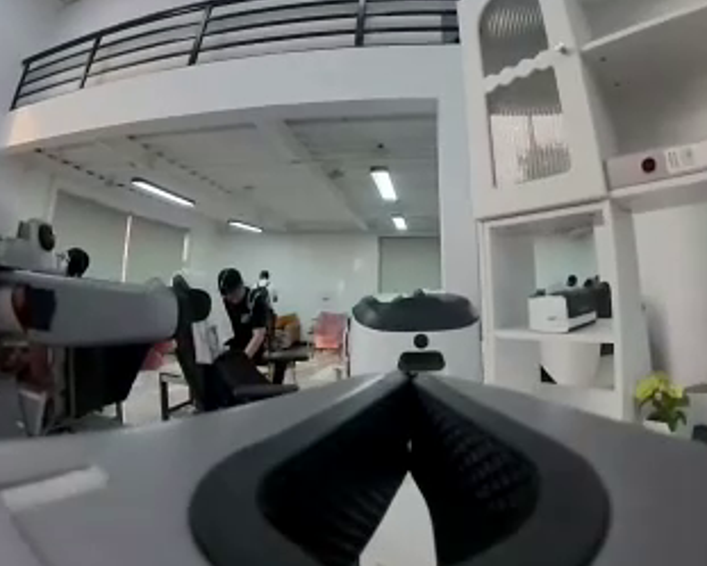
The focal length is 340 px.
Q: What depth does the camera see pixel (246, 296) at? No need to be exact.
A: 114 inches
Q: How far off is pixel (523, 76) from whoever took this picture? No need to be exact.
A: 23 inches
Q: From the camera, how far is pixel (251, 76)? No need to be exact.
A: 90 inches
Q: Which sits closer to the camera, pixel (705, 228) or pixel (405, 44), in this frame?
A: pixel (705, 228)
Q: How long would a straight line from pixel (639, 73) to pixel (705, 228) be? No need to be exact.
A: 32 inches
